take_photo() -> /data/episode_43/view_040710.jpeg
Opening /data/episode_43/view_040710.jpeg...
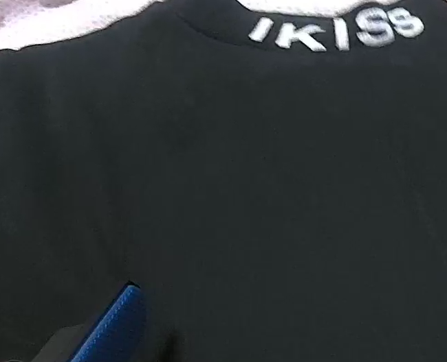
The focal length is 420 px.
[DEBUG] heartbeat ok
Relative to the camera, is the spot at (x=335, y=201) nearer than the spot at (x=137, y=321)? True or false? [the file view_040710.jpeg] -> False.
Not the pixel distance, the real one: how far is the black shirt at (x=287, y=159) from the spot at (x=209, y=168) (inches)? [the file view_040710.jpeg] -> approx 1.2 inches
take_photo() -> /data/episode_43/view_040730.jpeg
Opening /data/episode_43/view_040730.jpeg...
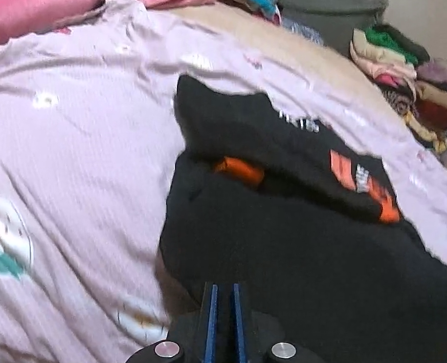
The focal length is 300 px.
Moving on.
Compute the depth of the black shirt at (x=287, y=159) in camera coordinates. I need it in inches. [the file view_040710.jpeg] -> Roughly 6.2 inches.
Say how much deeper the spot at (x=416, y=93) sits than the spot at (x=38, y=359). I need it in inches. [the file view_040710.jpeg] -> The spot at (x=416, y=93) is 3.4 inches farther back.
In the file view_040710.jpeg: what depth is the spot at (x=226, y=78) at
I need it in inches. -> Estimated at 7.2 inches.
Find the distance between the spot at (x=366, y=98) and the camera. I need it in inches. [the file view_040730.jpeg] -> Somewhere near 44.5 inches.
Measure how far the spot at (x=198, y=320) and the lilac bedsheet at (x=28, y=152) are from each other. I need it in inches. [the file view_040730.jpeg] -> My estimate is 9.6 inches.
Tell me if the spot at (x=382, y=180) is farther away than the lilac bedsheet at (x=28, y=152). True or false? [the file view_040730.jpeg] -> True.
